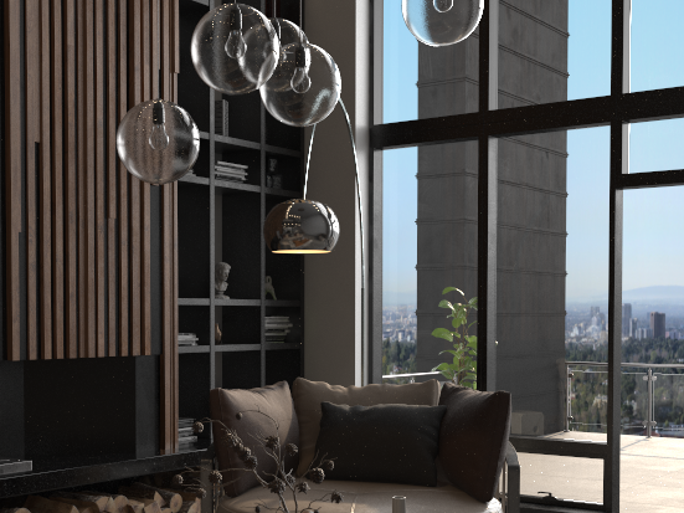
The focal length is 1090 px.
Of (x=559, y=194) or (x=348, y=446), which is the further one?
(x=559, y=194)

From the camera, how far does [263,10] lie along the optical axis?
728cm

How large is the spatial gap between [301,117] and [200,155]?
3.74 metres

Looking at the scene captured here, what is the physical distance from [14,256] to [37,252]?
19 cm

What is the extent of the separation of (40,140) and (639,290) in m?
20.4

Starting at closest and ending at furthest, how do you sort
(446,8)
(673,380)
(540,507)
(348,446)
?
1. (446,8)
2. (348,446)
3. (540,507)
4. (673,380)

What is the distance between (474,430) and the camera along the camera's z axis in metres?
4.93

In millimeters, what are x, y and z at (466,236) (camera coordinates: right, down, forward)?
(804, -122, 7177)

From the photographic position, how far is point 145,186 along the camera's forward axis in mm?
6046

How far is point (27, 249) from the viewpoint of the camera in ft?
17.6

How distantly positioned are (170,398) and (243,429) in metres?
1.29

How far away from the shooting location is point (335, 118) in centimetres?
747

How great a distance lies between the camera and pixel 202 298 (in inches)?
263

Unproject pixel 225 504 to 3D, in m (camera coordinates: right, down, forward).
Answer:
(-0.53, 1.12, 4.83)

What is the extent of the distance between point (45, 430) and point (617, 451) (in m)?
3.35

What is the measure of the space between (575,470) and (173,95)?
10.8 ft

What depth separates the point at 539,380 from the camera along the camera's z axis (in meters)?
6.83

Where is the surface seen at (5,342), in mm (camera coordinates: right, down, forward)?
(-1649, 418, 5230)

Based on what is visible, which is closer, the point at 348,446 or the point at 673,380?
the point at 348,446

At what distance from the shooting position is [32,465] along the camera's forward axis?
5.42 meters

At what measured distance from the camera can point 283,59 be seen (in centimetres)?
314

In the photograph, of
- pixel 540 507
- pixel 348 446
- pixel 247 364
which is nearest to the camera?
pixel 348 446
